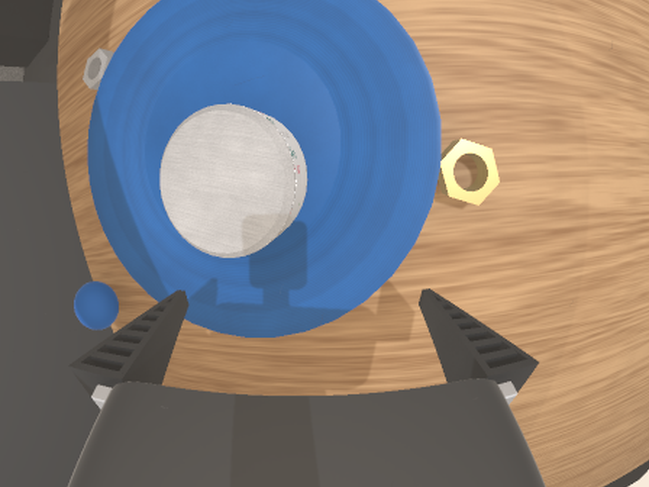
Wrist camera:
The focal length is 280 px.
Current distance from fingertips to the ball at (96, 305)? About 21.1cm
In the wrist view, how should the gripper be shifted to sit in line with the plate at (328, 102)? 1.4cm right, 8.0cm up
My camera shows the nut at (94, 67); should I move up or down in this frame to point straight at it? Up
Which direction and how far sideways to align the fingertips with the spot at pixel (239, 323)? 4.3cm left
Measured only along the gripper's pointing direction, how far away from the fingertips is the nut at (483, 174)? About 4.2cm
